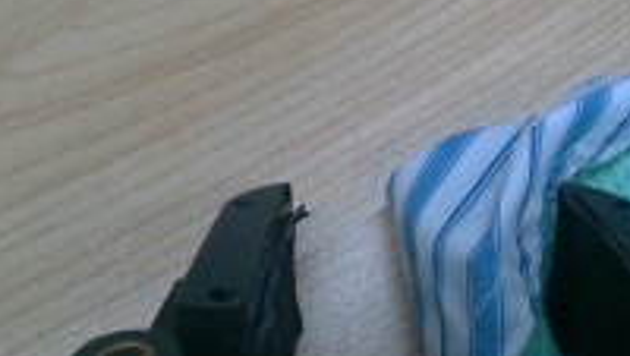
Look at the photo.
The point at (215,80) sits 12.4 cm from the camera.
The range from the camera to the point at (83,64) is 12.5 cm.
The camera depth at the point at (407,297) is 10.9 cm.
The vector from the point at (578,39) to the point at (373,316) has a length of 6.6 cm.
The point at (228,20) lies at roughly 12.9 cm from the camera.
